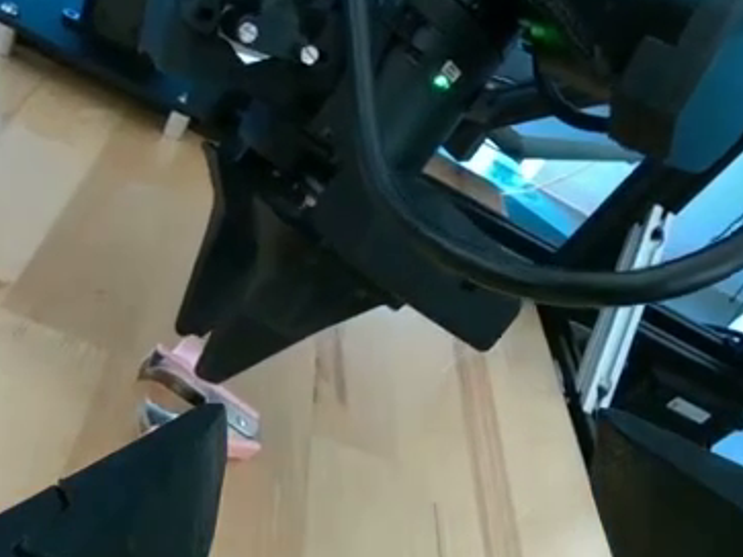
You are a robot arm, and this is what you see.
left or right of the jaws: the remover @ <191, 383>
Left.
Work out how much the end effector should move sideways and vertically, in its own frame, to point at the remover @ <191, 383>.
7.1 cm to the left and 5.8 cm down.
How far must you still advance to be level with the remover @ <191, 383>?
14.1 cm.
